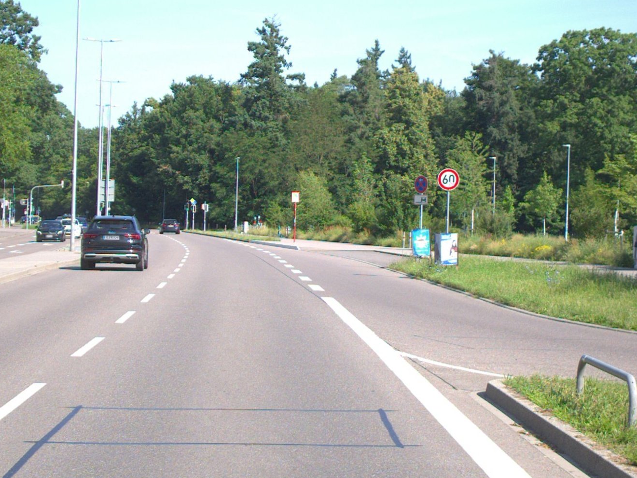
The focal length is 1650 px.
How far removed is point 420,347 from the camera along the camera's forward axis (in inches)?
786

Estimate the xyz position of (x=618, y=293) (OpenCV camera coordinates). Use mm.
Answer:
(5826, 1054, 32241)

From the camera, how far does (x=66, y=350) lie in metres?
18.6

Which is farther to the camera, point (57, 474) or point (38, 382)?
point (38, 382)

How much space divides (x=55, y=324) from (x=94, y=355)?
517cm

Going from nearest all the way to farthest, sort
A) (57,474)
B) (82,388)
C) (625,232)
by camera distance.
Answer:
(57,474)
(82,388)
(625,232)

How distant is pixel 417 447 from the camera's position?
1134cm

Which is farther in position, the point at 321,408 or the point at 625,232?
the point at 625,232

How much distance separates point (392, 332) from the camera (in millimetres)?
22767

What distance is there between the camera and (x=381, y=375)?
53.6ft

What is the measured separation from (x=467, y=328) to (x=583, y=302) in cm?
547

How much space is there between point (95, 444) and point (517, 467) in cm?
284

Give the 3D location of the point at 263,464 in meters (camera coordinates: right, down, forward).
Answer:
(-0.35, 1.42, 10.50)

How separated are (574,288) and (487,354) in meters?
15.4

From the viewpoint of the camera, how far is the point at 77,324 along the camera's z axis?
23034 millimetres

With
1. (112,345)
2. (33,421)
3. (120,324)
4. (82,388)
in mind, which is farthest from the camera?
(120,324)

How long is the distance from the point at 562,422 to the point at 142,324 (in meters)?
12.0

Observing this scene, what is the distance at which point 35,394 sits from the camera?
555 inches

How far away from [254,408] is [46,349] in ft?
18.8

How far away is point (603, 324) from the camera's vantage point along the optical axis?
87.4ft

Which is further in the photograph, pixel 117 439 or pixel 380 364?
pixel 380 364

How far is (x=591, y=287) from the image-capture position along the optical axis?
107ft

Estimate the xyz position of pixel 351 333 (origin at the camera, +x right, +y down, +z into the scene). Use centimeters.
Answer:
(44, 125, 2213)
